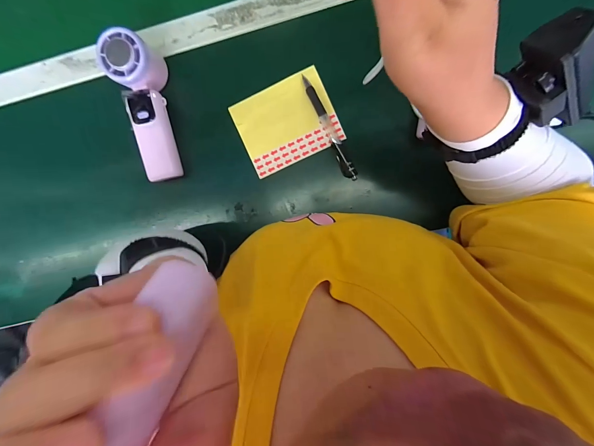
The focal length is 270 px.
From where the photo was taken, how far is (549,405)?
14.1 centimetres

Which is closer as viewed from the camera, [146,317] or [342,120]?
[146,317]

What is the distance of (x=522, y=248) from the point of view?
0.653 ft

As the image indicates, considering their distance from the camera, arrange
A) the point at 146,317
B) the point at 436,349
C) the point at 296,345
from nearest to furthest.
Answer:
the point at 146,317
the point at 436,349
the point at 296,345

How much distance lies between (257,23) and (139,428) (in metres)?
0.409

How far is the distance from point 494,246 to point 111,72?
42.6 centimetres

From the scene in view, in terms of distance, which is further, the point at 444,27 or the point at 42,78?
the point at 42,78

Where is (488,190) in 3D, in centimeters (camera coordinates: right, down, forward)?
(17.9, -3.1, 25.1)

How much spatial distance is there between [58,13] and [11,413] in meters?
0.606

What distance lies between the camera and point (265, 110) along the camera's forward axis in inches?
13.48

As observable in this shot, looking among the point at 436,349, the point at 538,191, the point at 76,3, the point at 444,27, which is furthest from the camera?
the point at 76,3

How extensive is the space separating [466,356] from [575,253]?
0.100m

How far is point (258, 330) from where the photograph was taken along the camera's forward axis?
20.5 centimetres

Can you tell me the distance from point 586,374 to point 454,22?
185mm

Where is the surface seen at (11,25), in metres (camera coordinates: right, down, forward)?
(-0.434, -0.301, 0.411)

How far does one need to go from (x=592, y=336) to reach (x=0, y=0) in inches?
29.47

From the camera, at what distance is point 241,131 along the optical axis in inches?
13.61

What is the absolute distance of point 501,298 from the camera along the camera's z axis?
18.2 cm

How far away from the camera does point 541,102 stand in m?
0.165

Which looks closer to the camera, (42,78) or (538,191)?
(538,191)

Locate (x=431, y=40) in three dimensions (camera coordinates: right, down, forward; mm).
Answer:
(61, -83, 122)

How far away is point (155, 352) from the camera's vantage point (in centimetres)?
9.0

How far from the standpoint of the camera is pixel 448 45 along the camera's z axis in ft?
0.407
